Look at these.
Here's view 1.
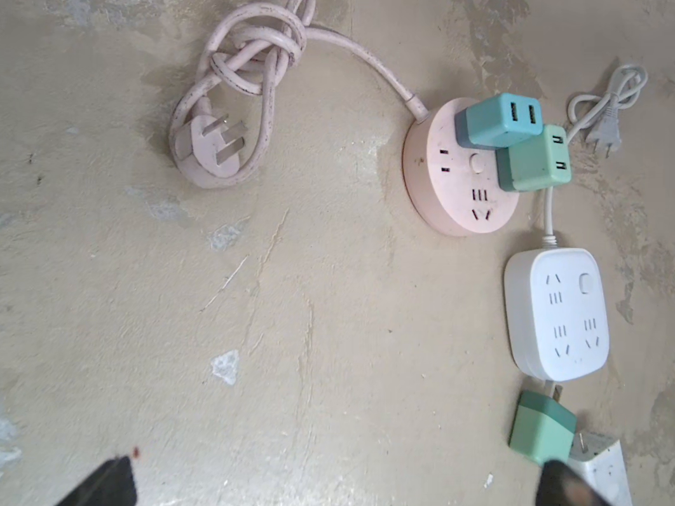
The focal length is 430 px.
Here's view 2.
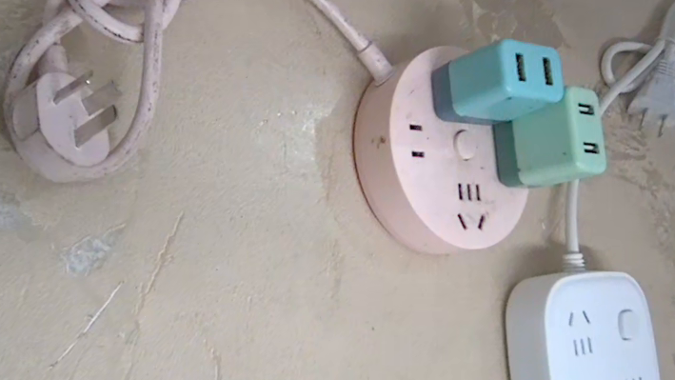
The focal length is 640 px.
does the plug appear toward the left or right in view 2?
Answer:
left
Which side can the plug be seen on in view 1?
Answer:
left
